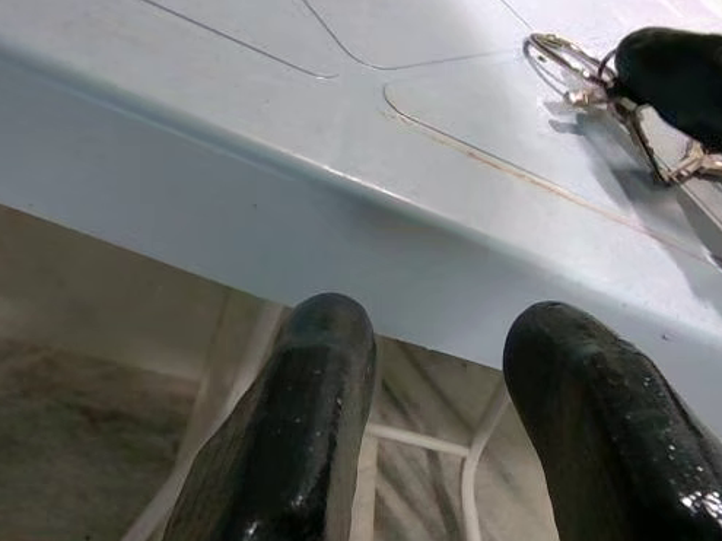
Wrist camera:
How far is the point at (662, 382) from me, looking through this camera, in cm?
6.9
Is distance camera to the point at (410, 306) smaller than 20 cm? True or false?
true
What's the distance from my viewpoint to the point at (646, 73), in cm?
19.4
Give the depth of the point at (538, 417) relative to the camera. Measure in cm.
8.8
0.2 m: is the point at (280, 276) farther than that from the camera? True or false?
false
